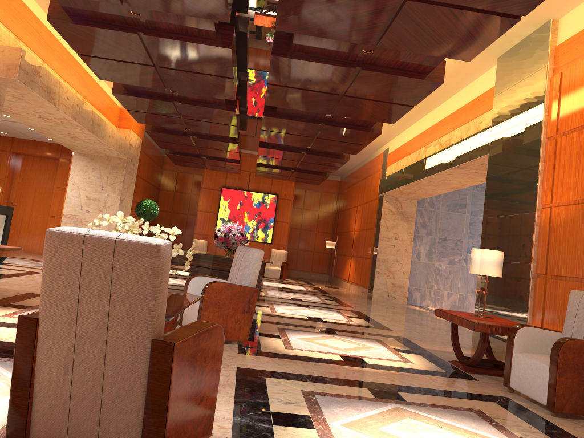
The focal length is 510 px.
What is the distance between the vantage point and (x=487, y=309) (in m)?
6.72

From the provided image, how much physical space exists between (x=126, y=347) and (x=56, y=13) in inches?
205

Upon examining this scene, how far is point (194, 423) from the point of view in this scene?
222cm

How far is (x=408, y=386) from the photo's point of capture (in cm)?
417

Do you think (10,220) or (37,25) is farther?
(10,220)

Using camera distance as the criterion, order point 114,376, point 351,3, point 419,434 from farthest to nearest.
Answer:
point 351,3, point 419,434, point 114,376

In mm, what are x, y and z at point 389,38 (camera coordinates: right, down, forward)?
(1011, -1657, 5225)

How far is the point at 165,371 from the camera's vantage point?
1.97 meters

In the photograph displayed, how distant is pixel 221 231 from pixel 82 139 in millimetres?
3840

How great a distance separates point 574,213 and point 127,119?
34.6ft

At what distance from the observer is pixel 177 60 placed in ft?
22.0

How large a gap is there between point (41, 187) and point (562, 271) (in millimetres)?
13171

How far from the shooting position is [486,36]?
4901mm

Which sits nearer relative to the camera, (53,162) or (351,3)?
(351,3)

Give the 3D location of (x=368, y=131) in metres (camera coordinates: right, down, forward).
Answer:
(1.38, -1.21, 9.11)

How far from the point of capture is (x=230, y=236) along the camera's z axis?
30.3 feet

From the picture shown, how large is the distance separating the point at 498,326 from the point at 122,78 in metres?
6.28

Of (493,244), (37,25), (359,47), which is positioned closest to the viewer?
(359,47)

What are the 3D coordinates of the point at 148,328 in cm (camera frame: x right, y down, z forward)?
(-57, 51, 199)

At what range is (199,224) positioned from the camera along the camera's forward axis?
1736cm

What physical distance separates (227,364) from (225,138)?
8.19 metres

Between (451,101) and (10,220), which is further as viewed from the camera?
(10,220)

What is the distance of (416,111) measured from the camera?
10.5m
